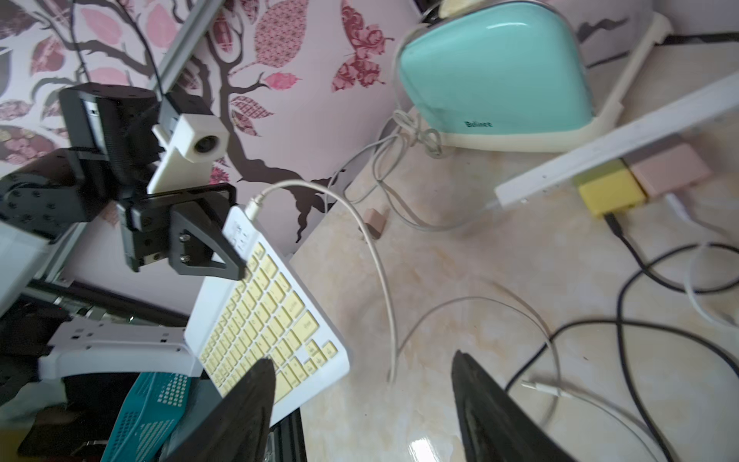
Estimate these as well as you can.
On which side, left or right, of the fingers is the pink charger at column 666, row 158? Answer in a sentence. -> To center on the pink charger at column 666, row 158, the arm must translate right.
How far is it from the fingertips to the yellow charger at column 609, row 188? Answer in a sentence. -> The straight-line distance between the gripper tips and the yellow charger at column 609, row 188 is 12.3 inches.
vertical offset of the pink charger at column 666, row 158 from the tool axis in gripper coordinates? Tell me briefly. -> Move the gripper 1.2 inches up.
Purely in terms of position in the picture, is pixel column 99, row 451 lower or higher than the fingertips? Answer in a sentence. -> Pixel column 99, row 451 is lower in the picture.
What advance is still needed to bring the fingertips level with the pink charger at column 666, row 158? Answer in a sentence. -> The forward offset of the pink charger at column 666, row 158 from the gripper's fingertips along the gripper's axis is 7.0 inches.
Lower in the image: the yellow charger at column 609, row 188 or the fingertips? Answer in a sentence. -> The fingertips are lower in the image.
